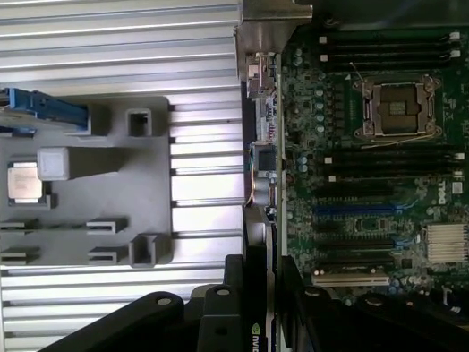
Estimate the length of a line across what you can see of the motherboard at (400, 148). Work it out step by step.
Real size ≈ 30.4 cm
Endpoints: (400, 30), (400, 293)
Size in pixels = 293 - 30 = 263 px
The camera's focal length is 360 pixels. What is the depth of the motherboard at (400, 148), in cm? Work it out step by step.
Depth = focal length · real size / size in pixels = 360 · 30.4 / 263 = 41.6 cm
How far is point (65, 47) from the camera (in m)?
0.44
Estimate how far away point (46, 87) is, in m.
0.44
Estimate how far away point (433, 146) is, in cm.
40.6
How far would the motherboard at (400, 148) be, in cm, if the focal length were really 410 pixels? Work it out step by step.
Depth = focal length · real size / size in pixels = 410 · 30.4 / 263 = 47.4 cm
